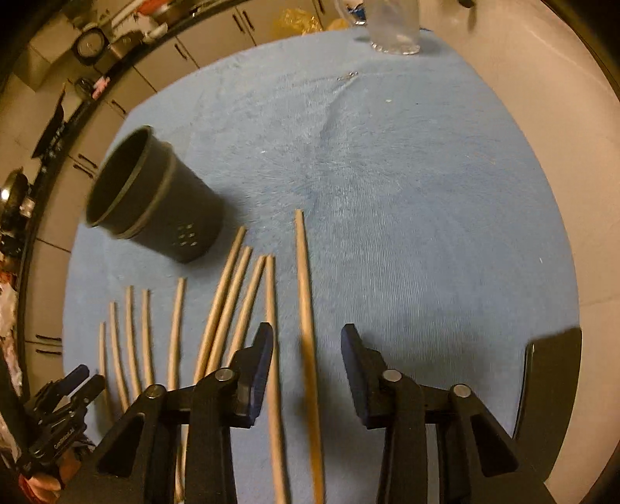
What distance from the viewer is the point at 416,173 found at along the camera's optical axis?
0.513ft

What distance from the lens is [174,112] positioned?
0.276 m

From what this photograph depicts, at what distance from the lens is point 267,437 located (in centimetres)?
13.4

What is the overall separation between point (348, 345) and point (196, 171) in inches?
8.59

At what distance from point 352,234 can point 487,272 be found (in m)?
0.100

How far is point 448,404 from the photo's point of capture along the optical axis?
0.208ft

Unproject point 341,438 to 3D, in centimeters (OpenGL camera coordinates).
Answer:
(2.3, -11.0, -12.3)

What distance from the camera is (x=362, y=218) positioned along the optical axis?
0.158 m

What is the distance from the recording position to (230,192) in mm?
193

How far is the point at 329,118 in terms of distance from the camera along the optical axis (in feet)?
0.621

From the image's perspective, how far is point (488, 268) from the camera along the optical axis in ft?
0.416

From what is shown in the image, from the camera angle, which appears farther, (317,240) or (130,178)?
(317,240)

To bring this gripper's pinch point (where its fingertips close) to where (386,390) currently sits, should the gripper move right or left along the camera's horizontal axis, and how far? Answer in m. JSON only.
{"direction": "right", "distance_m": 0.028}

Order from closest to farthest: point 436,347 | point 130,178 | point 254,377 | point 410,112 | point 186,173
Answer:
point 254,377 → point 130,178 → point 436,347 → point 186,173 → point 410,112

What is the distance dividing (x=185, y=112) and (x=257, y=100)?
0.135 m

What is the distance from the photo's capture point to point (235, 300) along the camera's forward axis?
164mm

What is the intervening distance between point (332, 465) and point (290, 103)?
1.053ft

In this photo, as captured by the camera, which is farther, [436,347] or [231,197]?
[231,197]

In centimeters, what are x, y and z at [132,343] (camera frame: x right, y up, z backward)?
(-17.2, -7.6, -18.1)

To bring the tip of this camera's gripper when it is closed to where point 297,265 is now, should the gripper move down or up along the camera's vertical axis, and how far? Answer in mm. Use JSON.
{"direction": "up", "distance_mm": 38}

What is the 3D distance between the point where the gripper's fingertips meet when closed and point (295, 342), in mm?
23

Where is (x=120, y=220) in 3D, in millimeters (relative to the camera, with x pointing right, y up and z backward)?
(-108, 27, -106)

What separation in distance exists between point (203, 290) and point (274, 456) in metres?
0.137

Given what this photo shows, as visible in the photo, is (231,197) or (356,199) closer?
(356,199)

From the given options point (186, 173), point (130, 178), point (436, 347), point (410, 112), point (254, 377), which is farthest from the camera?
point (410, 112)

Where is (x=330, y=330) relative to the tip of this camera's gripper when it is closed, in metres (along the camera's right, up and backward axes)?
(0.014, -0.003, -0.015)

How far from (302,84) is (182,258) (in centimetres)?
22.8
